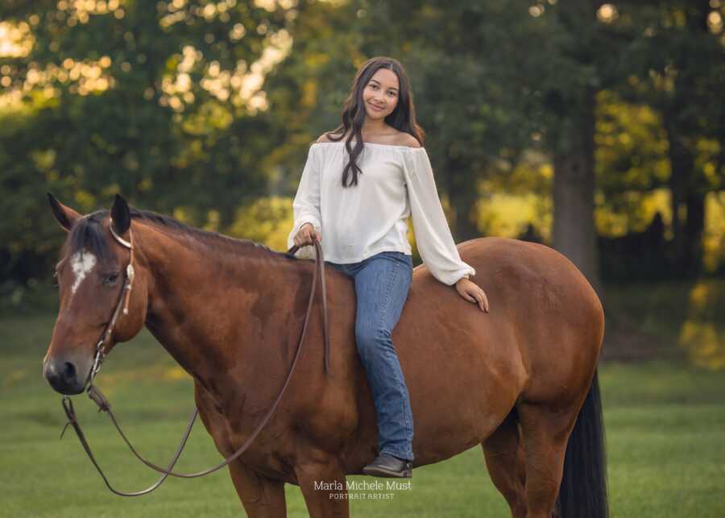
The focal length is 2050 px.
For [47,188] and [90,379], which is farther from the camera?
[47,188]

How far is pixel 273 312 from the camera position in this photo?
9062mm

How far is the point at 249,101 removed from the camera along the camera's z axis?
41.8 m

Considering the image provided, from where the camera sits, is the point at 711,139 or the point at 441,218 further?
the point at 711,139

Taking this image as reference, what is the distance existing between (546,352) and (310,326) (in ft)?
6.49

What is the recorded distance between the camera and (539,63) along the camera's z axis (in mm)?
31312

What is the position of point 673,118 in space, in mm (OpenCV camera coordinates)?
(5310, -2404, 34937)

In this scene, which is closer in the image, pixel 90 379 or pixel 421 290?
pixel 90 379

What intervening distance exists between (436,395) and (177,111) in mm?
27666

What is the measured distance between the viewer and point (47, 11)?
38.3 metres

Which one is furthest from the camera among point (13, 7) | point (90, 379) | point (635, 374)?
point (13, 7)

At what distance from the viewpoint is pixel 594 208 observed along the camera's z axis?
36.2 meters

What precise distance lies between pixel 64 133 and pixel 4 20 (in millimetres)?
2448

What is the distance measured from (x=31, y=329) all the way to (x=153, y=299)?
35022 millimetres

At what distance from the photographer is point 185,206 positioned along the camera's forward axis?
128ft

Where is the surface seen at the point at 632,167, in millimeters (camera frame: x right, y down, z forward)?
(6394, -2173, 48469)

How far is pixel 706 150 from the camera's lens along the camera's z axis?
40.6 m

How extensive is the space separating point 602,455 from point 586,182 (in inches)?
956

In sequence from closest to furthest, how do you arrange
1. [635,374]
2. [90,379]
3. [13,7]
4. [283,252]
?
[90,379] < [283,252] < [635,374] < [13,7]

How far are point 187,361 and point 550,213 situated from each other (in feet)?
132

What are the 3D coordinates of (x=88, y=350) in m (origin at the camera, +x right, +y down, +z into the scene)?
(-1.02, 0.34, 7.62)

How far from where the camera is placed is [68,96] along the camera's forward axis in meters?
36.3

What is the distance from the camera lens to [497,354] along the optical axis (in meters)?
10.2
